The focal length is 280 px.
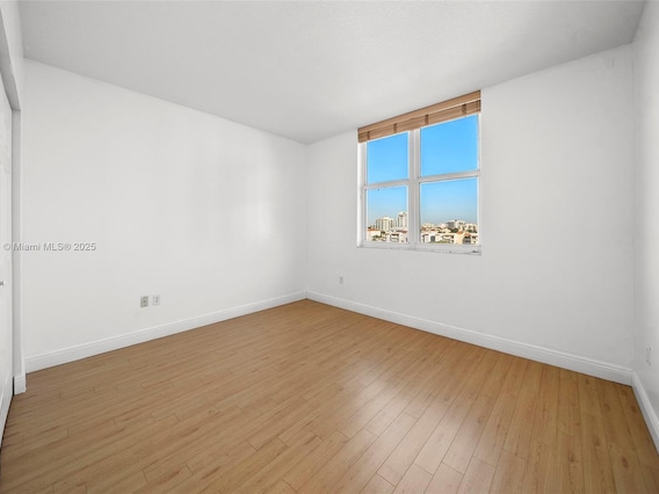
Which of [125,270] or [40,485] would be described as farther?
[125,270]

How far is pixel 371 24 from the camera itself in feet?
6.77

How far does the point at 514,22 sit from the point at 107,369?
169 inches

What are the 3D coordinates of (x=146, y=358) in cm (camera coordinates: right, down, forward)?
(-178, 108, 263)

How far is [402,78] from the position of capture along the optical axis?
2789 mm

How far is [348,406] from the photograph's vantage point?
2018mm

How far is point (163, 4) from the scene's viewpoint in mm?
1825

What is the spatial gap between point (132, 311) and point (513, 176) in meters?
4.22

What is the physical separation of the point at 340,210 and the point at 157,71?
2849 mm

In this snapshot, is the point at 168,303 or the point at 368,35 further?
the point at 168,303

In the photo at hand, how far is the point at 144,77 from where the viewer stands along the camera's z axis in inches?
105

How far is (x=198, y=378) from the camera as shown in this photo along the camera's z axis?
2330mm

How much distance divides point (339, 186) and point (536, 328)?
3.08m

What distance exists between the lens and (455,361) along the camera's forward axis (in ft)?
8.97

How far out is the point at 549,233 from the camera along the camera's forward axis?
2687 mm

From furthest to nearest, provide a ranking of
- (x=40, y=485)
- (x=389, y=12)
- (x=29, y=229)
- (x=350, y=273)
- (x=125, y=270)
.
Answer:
(x=350, y=273), (x=125, y=270), (x=29, y=229), (x=389, y=12), (x=40, y=485)

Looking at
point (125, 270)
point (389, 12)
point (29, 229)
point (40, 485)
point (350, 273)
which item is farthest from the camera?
point (350, 273)

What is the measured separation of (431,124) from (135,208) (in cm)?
355

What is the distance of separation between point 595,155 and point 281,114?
325 cm

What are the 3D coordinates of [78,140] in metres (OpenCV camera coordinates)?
(-2.40, -1.01, 2.56)

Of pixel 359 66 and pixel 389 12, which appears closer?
pixel 389 12

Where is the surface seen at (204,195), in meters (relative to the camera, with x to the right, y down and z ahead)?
(-1.62, -0.67, 3.55)

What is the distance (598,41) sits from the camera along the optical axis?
2294mm
